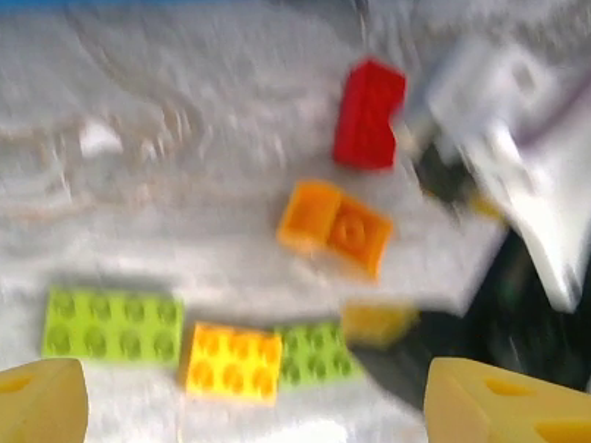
Operator: To make the lime green brick located at column 109, row 326's bounding box enclose the orange-yellow brick located at column 232, row 363 as well, do you extend it on the left or right side?
Robot: right
Operator: In the picture, if the lime green brick located at column 109, row 326 slid a little to the right, would the sideways gap between the lime green brick located at column 109, row 326 and the orange-yellow brick located at column 232, row 363 widen?
Robot: no
